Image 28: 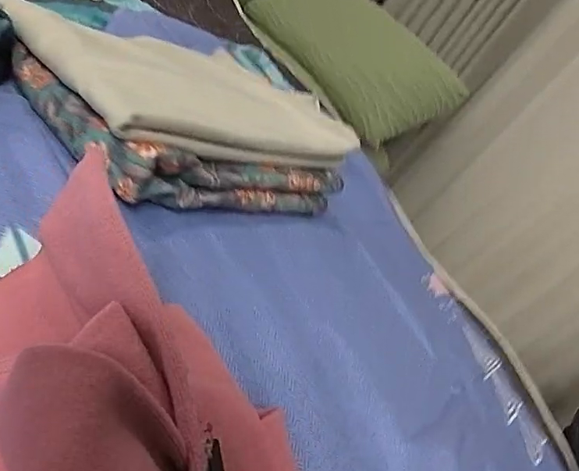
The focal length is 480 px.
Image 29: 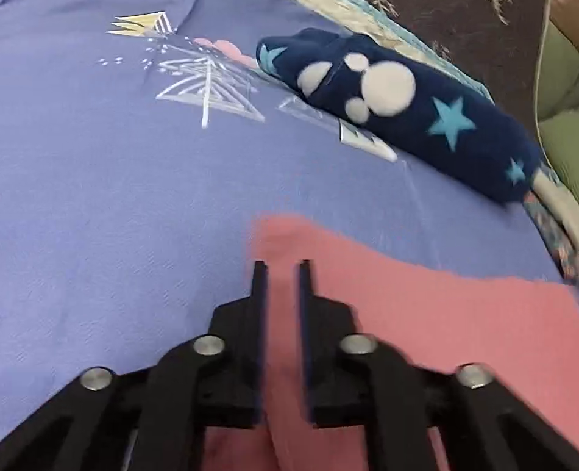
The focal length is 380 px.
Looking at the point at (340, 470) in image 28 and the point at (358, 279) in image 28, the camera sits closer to the point at (340, 470) in image 28.
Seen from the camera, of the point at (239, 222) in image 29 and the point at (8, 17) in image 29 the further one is the point at (8, 17) in image 29.
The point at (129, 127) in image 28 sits 234 mm from the camera.
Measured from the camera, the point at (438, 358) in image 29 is 211 mm away.
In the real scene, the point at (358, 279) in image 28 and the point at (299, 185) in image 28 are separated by 85 mm, point to point.
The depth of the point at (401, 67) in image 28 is 1036 mm.
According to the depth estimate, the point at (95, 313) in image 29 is 162 mm from the camera.
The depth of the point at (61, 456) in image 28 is 69 mm.
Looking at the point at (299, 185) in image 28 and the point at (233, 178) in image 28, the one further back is the point at (299, 185) in image 28.
